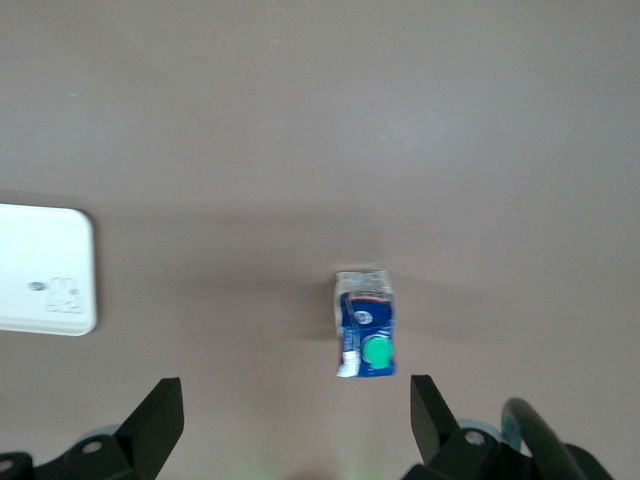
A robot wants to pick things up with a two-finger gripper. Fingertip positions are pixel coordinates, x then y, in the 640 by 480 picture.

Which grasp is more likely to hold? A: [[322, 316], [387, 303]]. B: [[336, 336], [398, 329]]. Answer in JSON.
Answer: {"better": "B", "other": "slips"}

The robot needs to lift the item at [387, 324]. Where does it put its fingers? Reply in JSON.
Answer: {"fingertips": [[332, 335], [400, 337]]}

